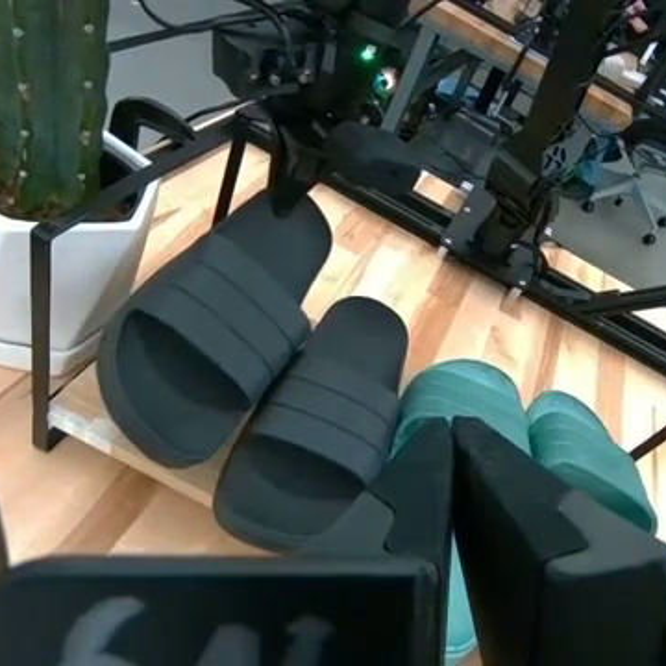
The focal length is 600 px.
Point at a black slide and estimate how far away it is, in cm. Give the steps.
Location: (208, 332)
Opposite edges: (166, 265), (276, 375)
Size in pixels = sqrt((276 - 166)^2 + (375 - 265)^2) = 156 px
Real size: about 9.2 cm
Distance from the camera = focal length * real size / size in pixels = 600 * 9.2 / 156 = 35.4 cm
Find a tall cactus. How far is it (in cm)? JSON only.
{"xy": [39, 36], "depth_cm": 32.0}
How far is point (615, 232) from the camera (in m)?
3.51
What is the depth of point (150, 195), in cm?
41.9
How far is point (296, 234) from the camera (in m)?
0.46
